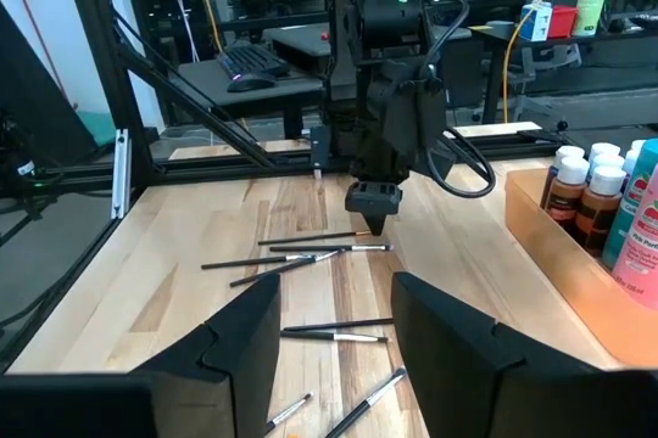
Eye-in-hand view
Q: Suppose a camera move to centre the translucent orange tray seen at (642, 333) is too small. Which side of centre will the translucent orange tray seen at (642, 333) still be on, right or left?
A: Right
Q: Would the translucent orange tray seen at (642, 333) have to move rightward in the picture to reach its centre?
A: No
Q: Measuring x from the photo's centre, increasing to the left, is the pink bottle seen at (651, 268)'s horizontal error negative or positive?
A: Negative
